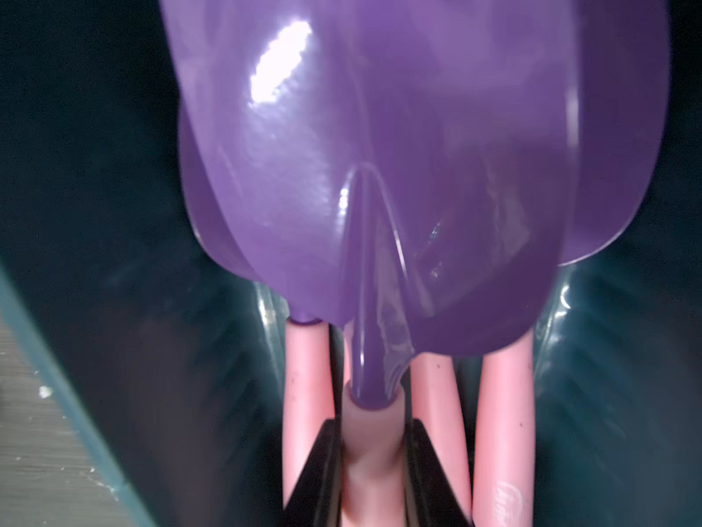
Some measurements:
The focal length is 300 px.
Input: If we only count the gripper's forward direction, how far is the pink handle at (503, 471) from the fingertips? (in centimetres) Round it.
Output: 1 centimetre from the fingertips.
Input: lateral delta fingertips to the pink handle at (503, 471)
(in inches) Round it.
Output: Close to 2 inches right.
